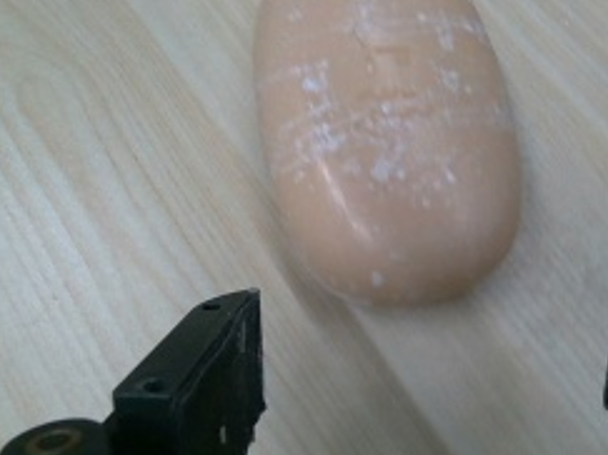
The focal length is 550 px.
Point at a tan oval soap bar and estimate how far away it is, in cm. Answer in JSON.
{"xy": [384, 113], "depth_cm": 11.6}
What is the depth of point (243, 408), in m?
0.085
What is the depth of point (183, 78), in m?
0.146
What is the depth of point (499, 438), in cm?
13.2
